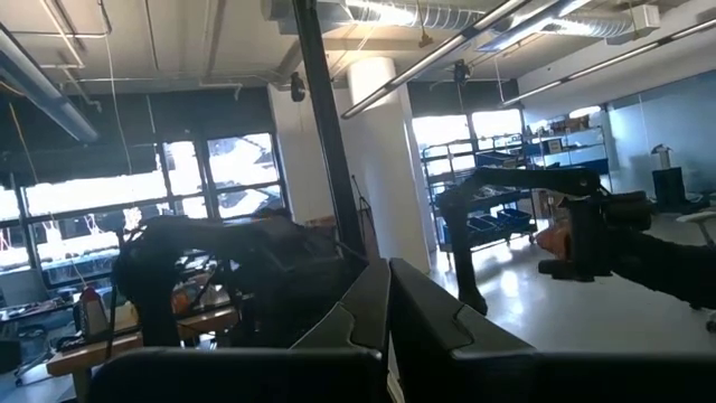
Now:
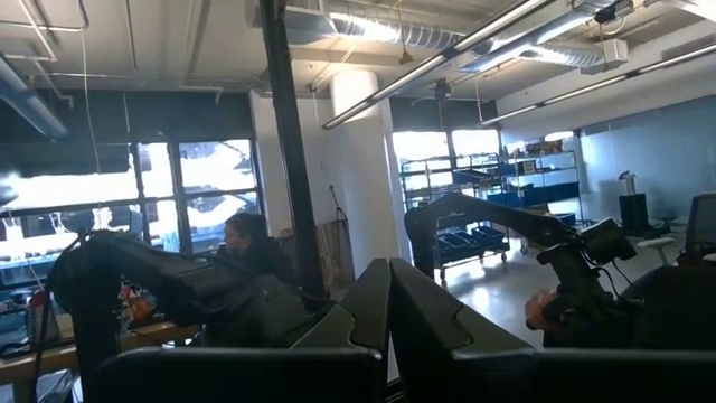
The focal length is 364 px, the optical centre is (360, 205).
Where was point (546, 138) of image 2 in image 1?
[571, 115]
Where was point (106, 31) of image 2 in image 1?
[128, 35]
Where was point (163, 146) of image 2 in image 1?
[189, 144]
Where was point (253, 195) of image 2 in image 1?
[275, 188]
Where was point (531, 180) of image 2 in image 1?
[558, 159]
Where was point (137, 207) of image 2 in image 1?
[165, 205]
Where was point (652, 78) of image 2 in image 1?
[687, 44]
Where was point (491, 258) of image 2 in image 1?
[518, 240]
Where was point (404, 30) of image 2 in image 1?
[421, 12]
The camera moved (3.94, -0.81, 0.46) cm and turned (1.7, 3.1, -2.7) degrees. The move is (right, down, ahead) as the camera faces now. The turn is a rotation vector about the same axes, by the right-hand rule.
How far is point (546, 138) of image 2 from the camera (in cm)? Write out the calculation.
Same point in image 1: (571, 115)
Lens distortion: small
Corrected for the turn = (571, 115) rotated by (-1.7, -3.1, 2.7) degrees = (548, 138)
Disparity in x = 548 - 546 = 2 px, too small to triangulate
Estimated depth ≈ 566.4 cm
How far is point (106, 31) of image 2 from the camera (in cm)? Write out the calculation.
Same point in image 1: (128, 35)
Lens distortion: small
Corrected for the turn = (128, 35) rotated by (-1.7, -3.1, 2.7) degrees = (111, 31)
Disparity in x = 111 - 106 = 5 px, too small to triangulate
Estimated depth ≈ 322.4 cm
